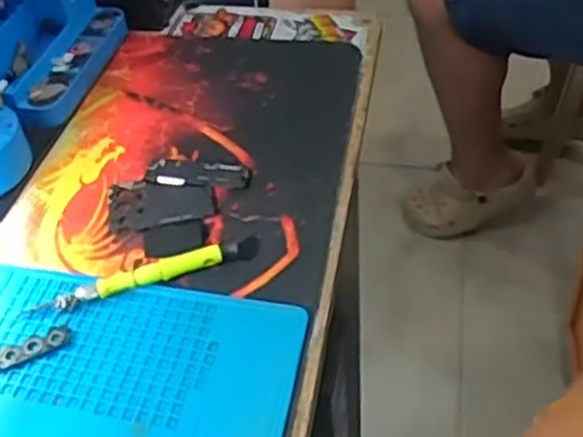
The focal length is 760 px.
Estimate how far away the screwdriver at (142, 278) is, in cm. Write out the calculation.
Edges: (26, 310), (259, 242)
Physical size parallel to the image plane ~ 14.6 cm
Apparent size = sqrt((259 - 26)**2 + (310 - 242)**2) = 243 px
Depth = focal length * physical size / apparent size = 760 * 14.6 / 243 = 45.7 cm
